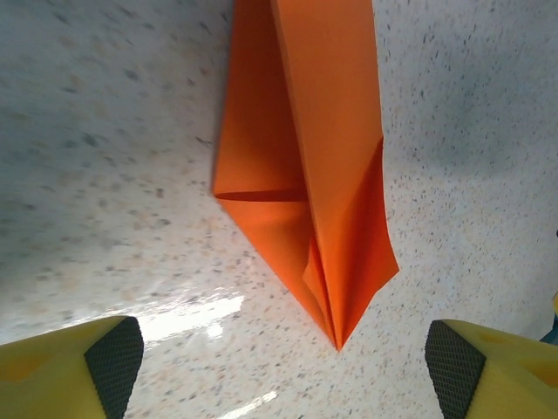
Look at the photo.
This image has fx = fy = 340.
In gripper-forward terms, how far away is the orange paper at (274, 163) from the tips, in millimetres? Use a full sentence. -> Along where the gripper points, the separation between its tips and the orange paper at (274, 163) is 79 millimetres.
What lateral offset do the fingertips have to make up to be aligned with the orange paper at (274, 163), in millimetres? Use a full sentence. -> For the fingers to line up with the orange paper at (274, 163), the hand should shift 5 millimetres left.
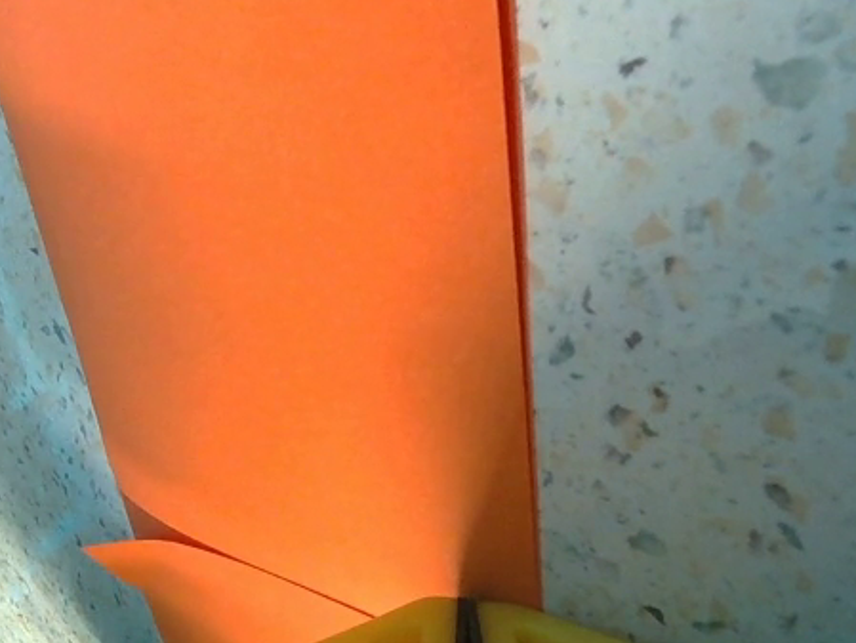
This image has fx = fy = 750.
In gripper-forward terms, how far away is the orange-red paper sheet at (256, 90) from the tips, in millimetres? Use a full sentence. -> Along where the gripper points, the separation between its tips and the orange-red paper sheet at (256, 90) is 22 millimetres.
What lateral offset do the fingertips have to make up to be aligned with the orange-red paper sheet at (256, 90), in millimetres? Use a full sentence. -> For the fingers to line up with the orange-red paper sheet at (256, 90), the hand should shift 25 millimetres left.
